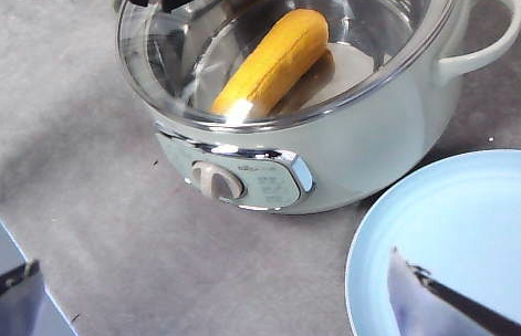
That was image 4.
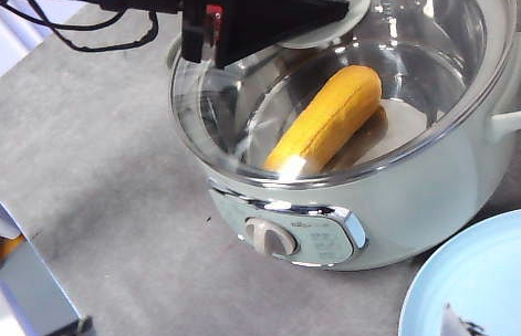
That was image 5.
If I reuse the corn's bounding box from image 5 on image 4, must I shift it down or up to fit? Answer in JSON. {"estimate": "up"}
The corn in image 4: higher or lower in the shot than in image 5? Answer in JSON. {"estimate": "higher"}
